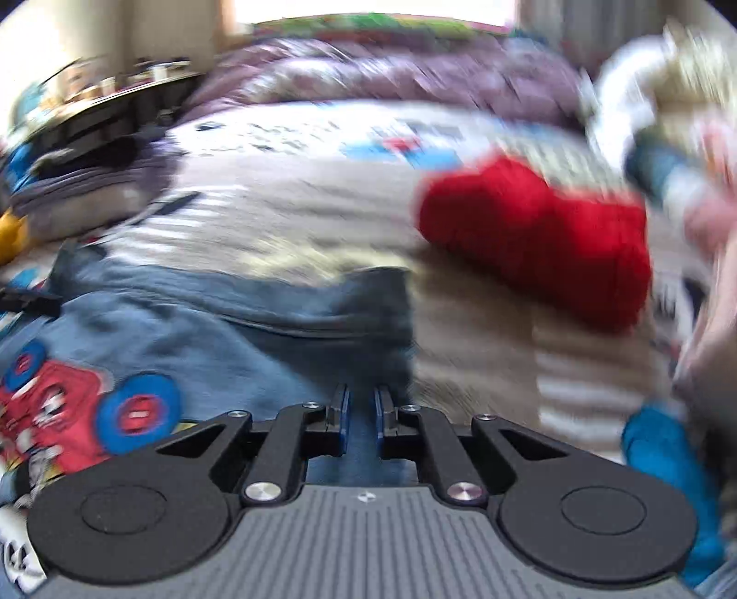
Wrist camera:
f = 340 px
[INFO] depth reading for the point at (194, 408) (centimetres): 16
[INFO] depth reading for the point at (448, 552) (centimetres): 4
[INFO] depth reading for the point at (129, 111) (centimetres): 155
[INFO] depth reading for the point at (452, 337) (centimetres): 21
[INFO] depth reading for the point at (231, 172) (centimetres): 44
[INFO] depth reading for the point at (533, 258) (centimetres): 22
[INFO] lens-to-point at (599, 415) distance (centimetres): 15
